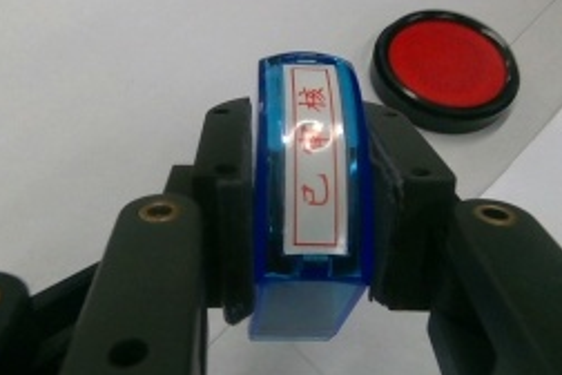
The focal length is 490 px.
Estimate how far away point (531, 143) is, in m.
0.219
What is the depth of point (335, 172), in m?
0.098
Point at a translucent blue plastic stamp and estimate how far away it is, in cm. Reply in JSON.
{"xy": [311, 161], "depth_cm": 9.8}
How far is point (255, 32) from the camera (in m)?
0.251
